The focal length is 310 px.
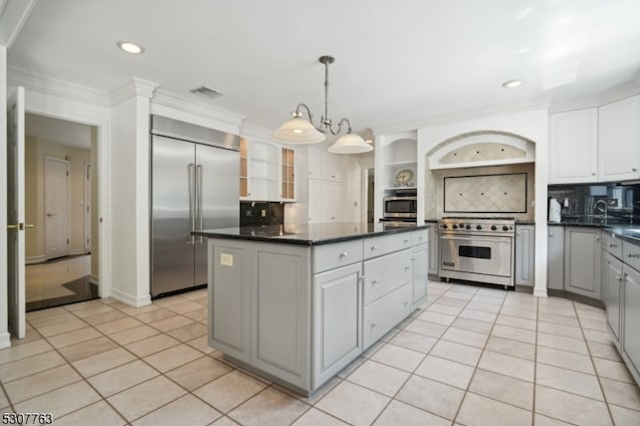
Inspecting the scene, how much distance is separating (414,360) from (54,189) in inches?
292

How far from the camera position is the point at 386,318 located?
8.14 feet

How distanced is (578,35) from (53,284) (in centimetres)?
631

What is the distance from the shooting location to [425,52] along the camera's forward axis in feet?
8.70

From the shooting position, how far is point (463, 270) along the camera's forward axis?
433cm

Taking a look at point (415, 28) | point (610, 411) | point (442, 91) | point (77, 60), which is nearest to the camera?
point (610, 411)

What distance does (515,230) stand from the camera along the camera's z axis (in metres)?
3.97

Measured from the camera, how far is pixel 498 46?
2547 millimetres

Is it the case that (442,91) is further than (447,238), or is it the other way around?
(447,238)

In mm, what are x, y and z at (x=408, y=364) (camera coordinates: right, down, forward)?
(609, 1041, 2139)

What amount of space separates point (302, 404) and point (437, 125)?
4.05 metres

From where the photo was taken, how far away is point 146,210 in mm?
3437

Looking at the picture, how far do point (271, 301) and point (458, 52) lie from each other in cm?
252

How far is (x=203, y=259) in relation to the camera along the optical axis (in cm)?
407

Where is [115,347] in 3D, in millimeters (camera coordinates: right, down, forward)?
(-1572, 1030, 2389)

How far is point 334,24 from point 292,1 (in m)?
0.37

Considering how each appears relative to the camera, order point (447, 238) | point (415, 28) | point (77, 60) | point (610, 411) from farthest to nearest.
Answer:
point (447, 238) → point (77, 60) → point (415, 28) → point (610, 411)

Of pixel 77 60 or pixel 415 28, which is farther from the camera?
pixel 77 60

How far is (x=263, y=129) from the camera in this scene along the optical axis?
5221mm

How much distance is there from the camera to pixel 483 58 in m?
2.75

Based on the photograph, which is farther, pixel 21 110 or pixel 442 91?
pixel 442 91

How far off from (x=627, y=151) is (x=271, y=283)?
13.4 ft

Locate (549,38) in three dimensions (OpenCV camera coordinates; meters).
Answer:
(1.79, -1.36, 2.42)
